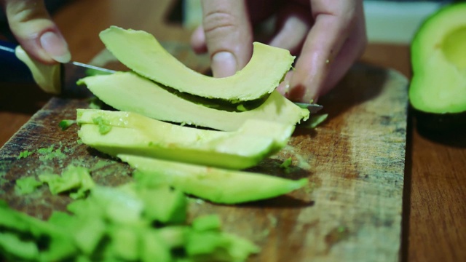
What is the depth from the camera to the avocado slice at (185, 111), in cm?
28.9
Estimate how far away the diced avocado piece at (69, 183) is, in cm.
26.1
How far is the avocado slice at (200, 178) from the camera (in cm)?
25.3
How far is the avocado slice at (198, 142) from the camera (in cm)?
26.2
